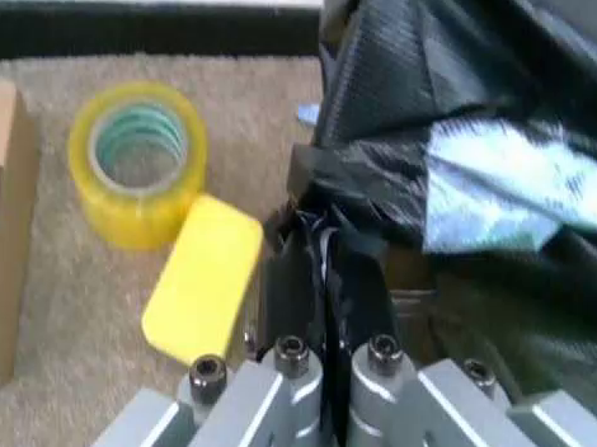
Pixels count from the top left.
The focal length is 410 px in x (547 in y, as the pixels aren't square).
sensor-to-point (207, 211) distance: 14.6 inches
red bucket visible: no
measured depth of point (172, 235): 14.8 inches
